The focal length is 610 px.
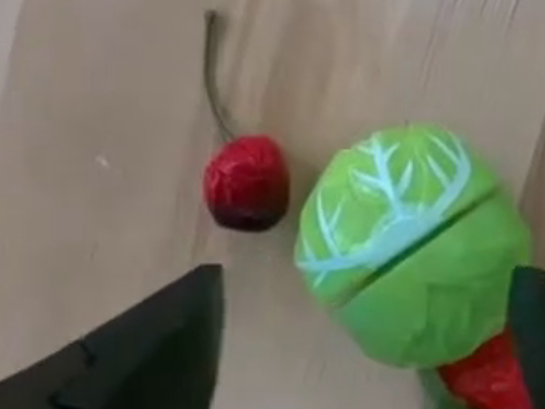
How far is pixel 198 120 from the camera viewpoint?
6.35 inches

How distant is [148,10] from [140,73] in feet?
0.054

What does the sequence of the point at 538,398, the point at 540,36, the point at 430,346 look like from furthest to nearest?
the point at 540,36 > the point at 430,346 > the point at 538,398

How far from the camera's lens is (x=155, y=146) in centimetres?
16.3

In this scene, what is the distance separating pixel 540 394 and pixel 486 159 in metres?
0.076

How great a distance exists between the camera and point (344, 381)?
16.8 cm

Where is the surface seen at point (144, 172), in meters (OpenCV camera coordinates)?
(-0.034, -0.009, 0.164)

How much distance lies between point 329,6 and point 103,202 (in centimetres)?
7.9

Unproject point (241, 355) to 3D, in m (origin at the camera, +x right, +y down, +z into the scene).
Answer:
(-0.008, 0.041, 0.166)

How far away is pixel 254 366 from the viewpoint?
0.167m

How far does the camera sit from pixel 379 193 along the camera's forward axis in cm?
11.7

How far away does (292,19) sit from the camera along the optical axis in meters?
0.156

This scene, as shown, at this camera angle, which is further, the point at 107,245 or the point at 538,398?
the point at 107,245

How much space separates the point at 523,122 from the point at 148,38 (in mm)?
101

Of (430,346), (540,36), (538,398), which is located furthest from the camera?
(540,36)

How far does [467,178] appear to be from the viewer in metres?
0.117

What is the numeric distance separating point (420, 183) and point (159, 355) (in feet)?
0.206

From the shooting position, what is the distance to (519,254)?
4.68 inches

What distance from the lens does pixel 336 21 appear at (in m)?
0.155

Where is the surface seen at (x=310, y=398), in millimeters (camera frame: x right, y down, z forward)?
(11, 54, 169)

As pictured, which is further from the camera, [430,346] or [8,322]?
[8,322]

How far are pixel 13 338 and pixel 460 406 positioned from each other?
121 mm
